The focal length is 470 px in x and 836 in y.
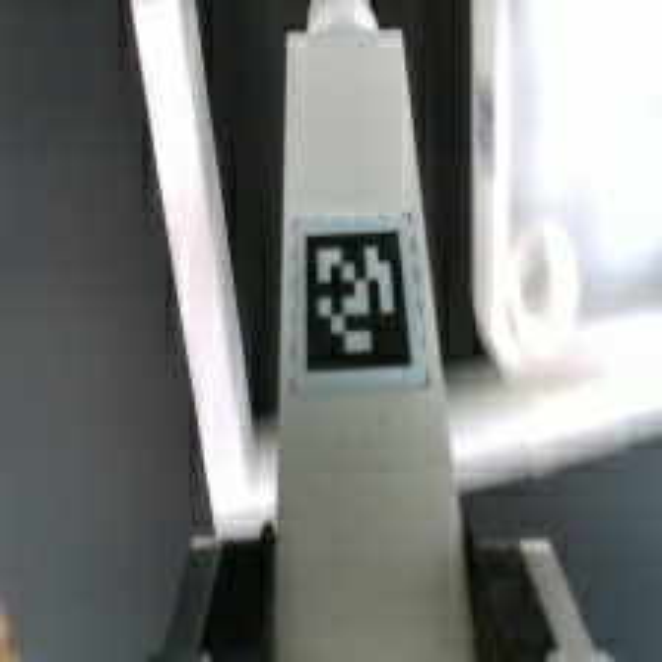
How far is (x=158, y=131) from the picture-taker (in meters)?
0.211

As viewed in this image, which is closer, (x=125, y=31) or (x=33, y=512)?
(x=125, y=31)

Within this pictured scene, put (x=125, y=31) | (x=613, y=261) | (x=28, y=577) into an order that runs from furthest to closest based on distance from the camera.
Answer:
(x=28, y=577) > (x=613, y=261) > (x=125, y=31)

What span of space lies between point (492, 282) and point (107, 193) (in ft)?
0.657

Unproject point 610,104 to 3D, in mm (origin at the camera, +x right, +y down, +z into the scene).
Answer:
(143, -65, 245)

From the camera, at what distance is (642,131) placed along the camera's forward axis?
24.8cm

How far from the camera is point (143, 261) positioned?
25.3 cm

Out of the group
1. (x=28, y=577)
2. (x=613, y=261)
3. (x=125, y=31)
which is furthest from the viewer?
(x=28, y=577)

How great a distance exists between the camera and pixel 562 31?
9.33 inches

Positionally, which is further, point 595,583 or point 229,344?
point 595,583

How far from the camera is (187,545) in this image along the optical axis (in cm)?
28.7

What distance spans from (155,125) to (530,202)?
19.1 centimetres

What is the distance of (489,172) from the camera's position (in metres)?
0.228

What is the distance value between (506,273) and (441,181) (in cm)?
4.4

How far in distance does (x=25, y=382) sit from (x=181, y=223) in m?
0.121

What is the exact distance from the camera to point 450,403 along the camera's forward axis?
0.844ft

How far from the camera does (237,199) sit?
0.818 feet

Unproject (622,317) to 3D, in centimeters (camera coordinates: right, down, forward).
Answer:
(15.9, -0.3, 26.1)

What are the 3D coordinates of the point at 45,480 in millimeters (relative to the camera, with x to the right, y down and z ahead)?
(-171, 51, 276)

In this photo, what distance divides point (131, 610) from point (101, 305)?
0.373ft

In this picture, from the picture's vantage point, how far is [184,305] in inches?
8.98

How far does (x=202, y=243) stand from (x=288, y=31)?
2.92 inches

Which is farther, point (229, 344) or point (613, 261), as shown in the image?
point (613, 261)
